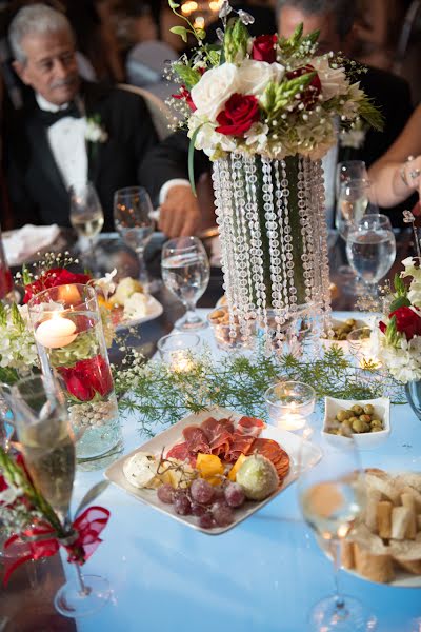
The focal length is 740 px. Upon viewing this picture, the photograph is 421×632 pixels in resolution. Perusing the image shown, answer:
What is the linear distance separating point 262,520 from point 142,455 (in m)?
0.25

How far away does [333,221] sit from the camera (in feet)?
9.07

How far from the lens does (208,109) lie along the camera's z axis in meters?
1.41

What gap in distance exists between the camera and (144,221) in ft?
7.89

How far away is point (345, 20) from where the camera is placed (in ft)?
9.23

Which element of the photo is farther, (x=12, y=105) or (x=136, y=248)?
(x=12, y=105)

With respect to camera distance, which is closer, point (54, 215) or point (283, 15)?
point (283, 15)

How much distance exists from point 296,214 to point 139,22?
579cm

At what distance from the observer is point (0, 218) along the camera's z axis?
4.07 meters

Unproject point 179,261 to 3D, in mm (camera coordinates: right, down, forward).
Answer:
(-82, -142, 1953)

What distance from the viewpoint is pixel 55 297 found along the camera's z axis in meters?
1.55

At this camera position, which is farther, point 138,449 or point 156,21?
point 156,21

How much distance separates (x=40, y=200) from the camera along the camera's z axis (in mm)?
3668

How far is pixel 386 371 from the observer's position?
60.6 inches

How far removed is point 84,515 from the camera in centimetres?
116

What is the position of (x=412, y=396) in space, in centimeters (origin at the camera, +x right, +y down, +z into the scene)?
(39, 16, 144)

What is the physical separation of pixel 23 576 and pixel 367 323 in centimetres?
96

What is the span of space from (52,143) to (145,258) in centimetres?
133

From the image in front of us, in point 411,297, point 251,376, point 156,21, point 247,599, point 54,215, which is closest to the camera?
point 247,599

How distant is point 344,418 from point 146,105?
2624 millimetres

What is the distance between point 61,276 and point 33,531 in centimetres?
66

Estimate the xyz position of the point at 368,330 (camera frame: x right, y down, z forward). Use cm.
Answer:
(37, 3, 172)

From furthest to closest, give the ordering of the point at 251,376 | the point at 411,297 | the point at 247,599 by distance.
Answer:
the point at 251,376
the point at 411,297
the point at 247,599
